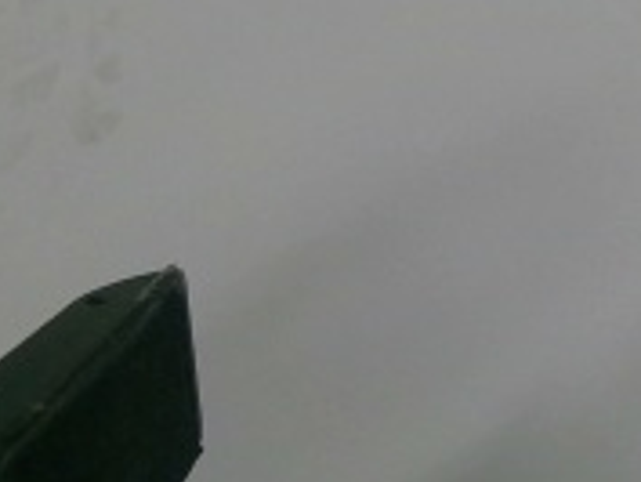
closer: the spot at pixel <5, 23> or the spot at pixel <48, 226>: the spot at pixel <48, 226>
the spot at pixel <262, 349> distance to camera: 16.7 cm
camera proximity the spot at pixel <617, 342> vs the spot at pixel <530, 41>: the spot at pixel <617, 342>
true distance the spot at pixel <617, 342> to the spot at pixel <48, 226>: 13.8 cm
